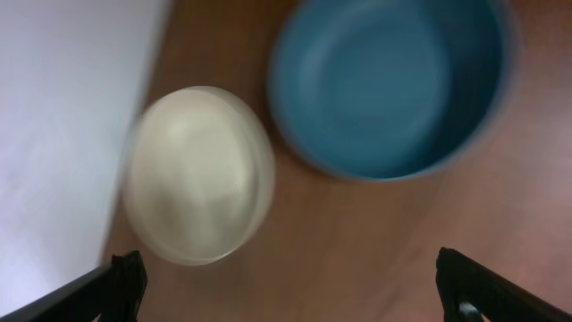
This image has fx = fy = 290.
[request] What distance is point (285, 290) from the camera at?
[reply] around 34.1 centimetres
[request] how about point (235, 161), is it farther than 60 centimetres from the camera
[reply] no
[request] Can you tell how far point (425, 146) is from the camera?
[reply] around 28.5 centimetres
[request] Camera distance of point (70, 84)?
[reply] around 35.0 centimetres
[request] How far from the camera would you say point (417, 158) is?
[reply] around 28.5 centimetres
[request] Between point (417, 158) and point (479, 302), how far is it?
[reply] around 23.5 centimetres
[request] Tell me the distance between point (235, 161) and point (285, 290).
[reply] around 16.6 centimetres
[request] Tell me: point (207, 68) or point (479, 302), which is nearer the camera?
[reply] point (479, 302)
